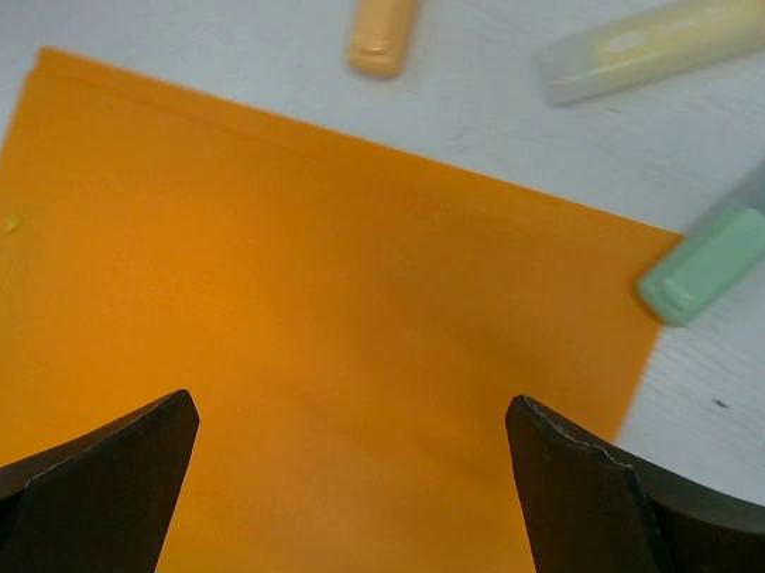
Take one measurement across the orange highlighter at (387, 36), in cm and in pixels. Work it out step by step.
True size ≈ 2.3 cm
Edges: (353, 29), (409, 41)
Size in pixels = sqrt((409 - 353)^2 + (41 - 29)^2) = 57 px
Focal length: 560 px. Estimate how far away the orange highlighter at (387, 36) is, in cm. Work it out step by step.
Depth = focal length * true size / size in pixels = 560 * 2.3 / 57 = 22.6 cm
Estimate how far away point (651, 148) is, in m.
0.209
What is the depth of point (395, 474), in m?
0.231
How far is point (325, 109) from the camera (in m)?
0.240
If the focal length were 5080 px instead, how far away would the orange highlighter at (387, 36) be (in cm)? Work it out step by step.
Depth = focal length * true size / size in pixels = 5080 * 2.3 / 57 = 205.0 cm
